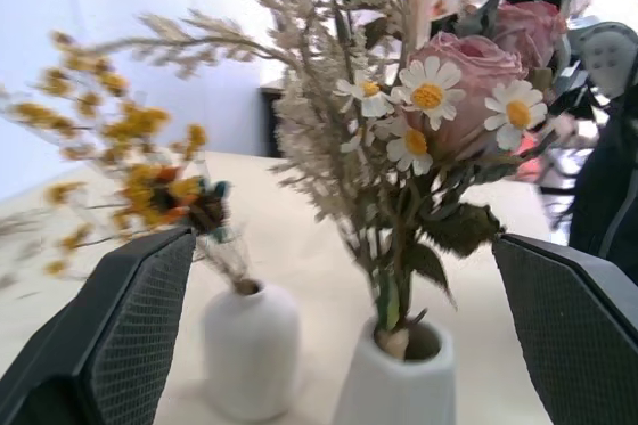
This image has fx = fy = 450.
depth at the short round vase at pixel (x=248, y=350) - 29.7 cm.
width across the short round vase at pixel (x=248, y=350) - 6.4 cm.
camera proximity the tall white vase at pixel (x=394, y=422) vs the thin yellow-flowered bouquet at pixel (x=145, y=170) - The tall white vase.
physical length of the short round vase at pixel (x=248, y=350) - 9.2 cm.
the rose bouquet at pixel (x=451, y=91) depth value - 15.8 cm.
